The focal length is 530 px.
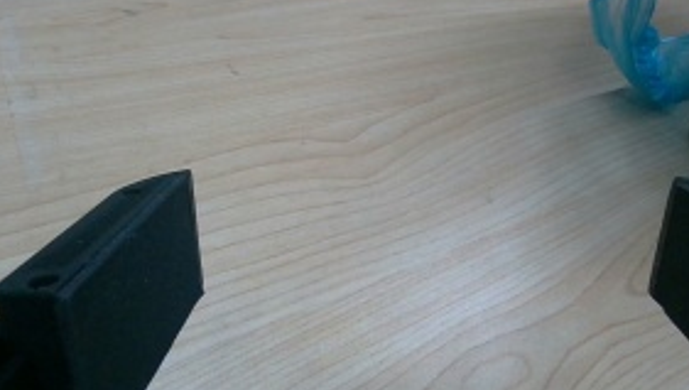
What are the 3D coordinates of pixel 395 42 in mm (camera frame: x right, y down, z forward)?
(30, -89, 308)

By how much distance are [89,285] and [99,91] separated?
208 millimetres

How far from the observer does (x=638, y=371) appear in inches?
6.31

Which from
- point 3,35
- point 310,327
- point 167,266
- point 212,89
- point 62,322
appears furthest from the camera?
point 3,35

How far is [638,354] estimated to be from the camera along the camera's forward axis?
16.5 cm

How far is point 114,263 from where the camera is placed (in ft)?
0.240

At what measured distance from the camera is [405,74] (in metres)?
0.282

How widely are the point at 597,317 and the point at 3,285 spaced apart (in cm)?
16.9

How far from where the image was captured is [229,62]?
27.8 cm

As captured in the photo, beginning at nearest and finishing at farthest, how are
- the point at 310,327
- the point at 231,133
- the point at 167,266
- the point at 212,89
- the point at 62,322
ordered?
the point at 62,322, the point at 167,266, the point at 310,327, the point at 231,133, the point at 212,89

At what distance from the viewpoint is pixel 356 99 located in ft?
0.857

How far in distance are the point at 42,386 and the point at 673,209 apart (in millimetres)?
98

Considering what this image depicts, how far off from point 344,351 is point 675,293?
3.80 inches

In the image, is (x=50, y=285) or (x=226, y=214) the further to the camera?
(x=226, y=214)

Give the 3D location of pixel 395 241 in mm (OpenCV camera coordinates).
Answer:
(19, 17, 194)

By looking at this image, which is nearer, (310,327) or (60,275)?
(60,275)

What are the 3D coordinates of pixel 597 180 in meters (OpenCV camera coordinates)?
(0.112, -0.007, 0.228)

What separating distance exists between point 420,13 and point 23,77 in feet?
0.741

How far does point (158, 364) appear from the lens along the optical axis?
0.281 ft

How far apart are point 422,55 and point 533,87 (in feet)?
0.211

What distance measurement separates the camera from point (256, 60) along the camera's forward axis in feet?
0.925

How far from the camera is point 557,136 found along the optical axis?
25.1 cm
